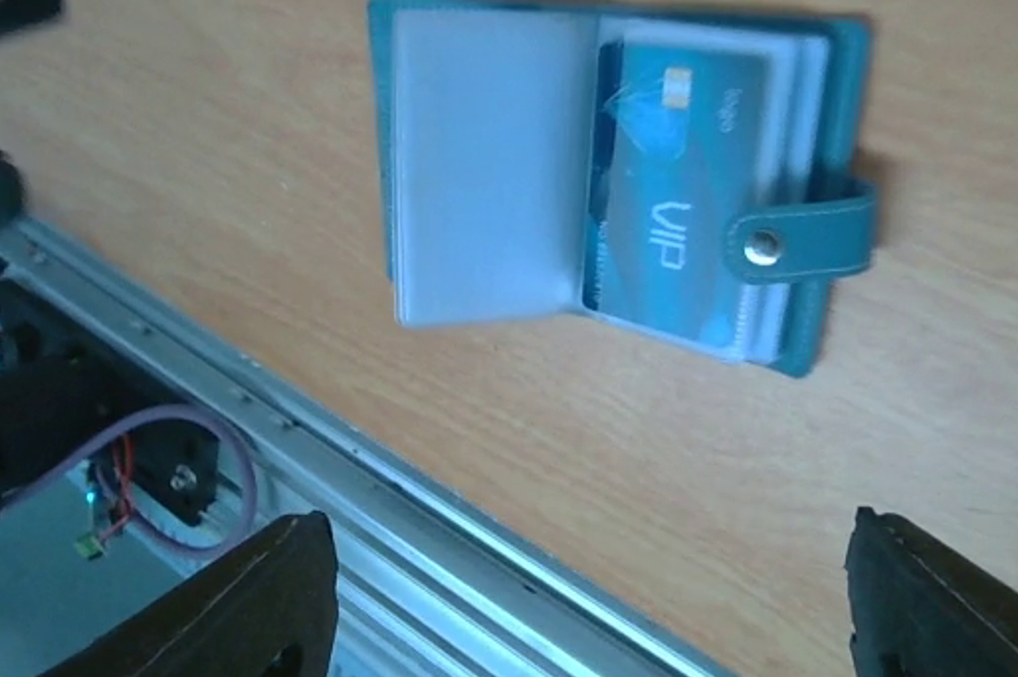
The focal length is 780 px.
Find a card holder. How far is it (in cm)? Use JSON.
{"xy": [634, 167], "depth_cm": 23.7}
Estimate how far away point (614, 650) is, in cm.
31.4
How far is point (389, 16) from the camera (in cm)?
24.1
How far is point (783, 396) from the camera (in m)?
0.247
